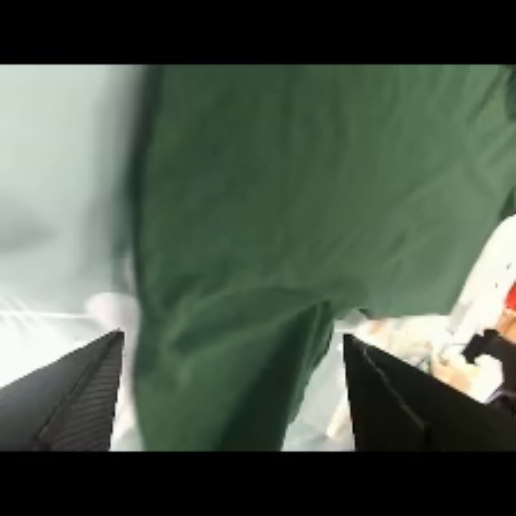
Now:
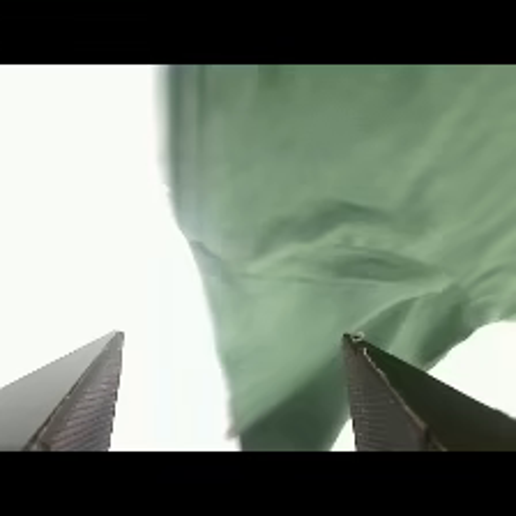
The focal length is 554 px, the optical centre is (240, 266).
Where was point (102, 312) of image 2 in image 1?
out of view
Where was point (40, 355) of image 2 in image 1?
out of view
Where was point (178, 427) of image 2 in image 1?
out of view
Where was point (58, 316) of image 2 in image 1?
out of view
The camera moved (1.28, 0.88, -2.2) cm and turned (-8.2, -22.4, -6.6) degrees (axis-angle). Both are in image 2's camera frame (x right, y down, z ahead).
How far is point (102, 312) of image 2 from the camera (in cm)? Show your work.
Match in image 1: out of view, so can't triangulate
Estimated depth: about 21.9 cm
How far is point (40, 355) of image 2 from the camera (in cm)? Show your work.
Match in image 1: out of view, so can't triangulate
Estimated depth: about 21.9 cm
